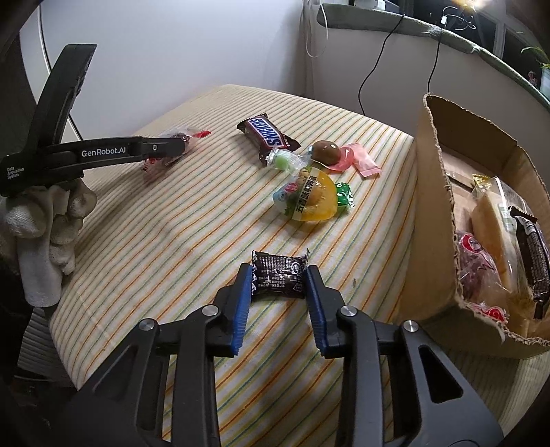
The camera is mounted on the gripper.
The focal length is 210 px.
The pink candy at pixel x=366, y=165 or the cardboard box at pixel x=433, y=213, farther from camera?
Of the two, the pink candy at pixel x=366, y=165 and the cardboard box at pixel x=433, y=213, the farther is the pink candy.
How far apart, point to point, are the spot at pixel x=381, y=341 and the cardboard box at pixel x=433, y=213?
The segment joining the spot at pixel x=381, y=341 and the cardboard box at pixel x=433, y=213 has a length of 8.0 cm.
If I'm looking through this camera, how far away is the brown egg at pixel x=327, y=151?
Judging by eye, the brown egg at pixel x=327, y=151 is 18.0 cm from the camera.
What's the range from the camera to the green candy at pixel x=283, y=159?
Measured from the camera, the green candy at pixel x=283, y=159 is 17.7 cm away.
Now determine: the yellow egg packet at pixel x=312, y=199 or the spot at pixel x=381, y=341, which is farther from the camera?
For the yellow egg packet at pixel x=312, y=199 versus the spot at pixel x=381, y=341, the deeper object is the yellow egg packet at pixel x=312, y=199.
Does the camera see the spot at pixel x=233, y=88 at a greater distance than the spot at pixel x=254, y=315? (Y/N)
Y
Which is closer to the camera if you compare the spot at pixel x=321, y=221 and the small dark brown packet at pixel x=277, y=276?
The nearer to the camera, of the spot at pixel x=321, y=221 and the small dark brown packet at pixel x=277, y=276, is the small dark brown packet at pixel x=277, y=276.
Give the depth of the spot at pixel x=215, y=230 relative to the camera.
The spot at pixel x=215, y=230 is at a depth of 15.1 cm.
